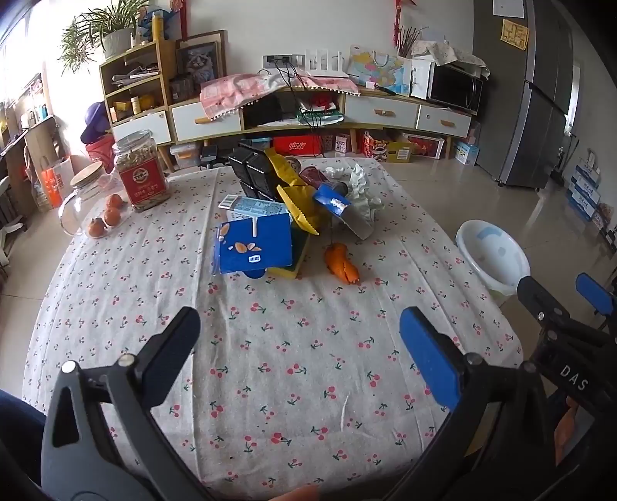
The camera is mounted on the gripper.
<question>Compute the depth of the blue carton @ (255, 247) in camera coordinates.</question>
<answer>Around 27.2 centimetres.</answer>
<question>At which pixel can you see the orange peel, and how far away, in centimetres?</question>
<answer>(341, 262), 29.5 centimetres</answer>
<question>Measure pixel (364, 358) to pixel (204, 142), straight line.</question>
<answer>Around 128.9 centimetres.</answer>
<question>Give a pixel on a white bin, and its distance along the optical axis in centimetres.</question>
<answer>(492, 256), 40.6 centimetres</answer>
